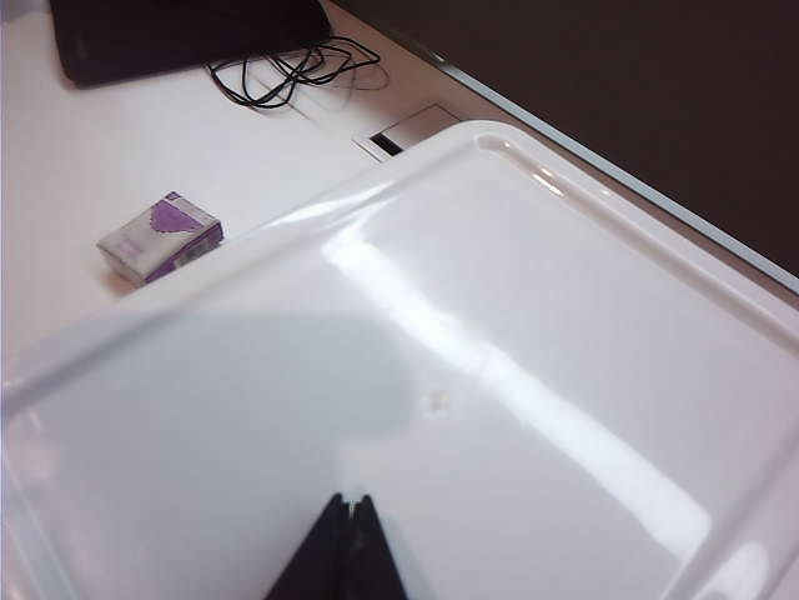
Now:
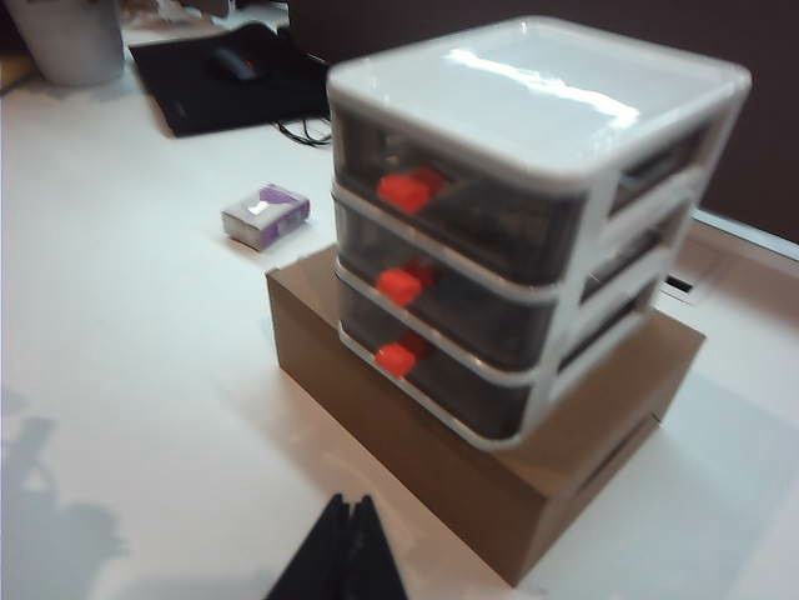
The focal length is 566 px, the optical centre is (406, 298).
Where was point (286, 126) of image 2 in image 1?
[219, 74]
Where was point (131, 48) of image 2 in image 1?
out of view
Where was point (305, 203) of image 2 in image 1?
[214, 226]
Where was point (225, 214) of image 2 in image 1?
[101, 248]
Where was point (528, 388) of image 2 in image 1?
out of view
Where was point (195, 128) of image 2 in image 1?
[100, 77]
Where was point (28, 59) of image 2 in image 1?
out of view
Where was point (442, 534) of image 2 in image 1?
out of view
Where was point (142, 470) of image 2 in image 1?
out of view
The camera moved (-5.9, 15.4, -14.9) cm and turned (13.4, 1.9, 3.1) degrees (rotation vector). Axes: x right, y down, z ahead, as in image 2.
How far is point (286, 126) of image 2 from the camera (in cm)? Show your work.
Same point in image 1: (219, 74)
Lens distortion: small
Without the rotation = (219, 74) rotated by (-13.4, -1.9, -3.1) degrees = (202, 225)
Disparity in y = 225 − 126 = 99 px
Pixels from centre = 225 − 298 = -73 px
Depth = (focal length × move down − pixels from centre × move ahead) ÷ disparity = (566 × 15.4 − (-73) × (-14.9)) ÷ 99 = (8716.4 − 1087.7) ÷ 99 = 7628.7 ÷ 99 = 77.1 cm
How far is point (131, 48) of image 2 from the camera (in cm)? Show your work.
Same point in image 1: out of view, so can't triangulate
Estimated depth ≈ 93.4 cm
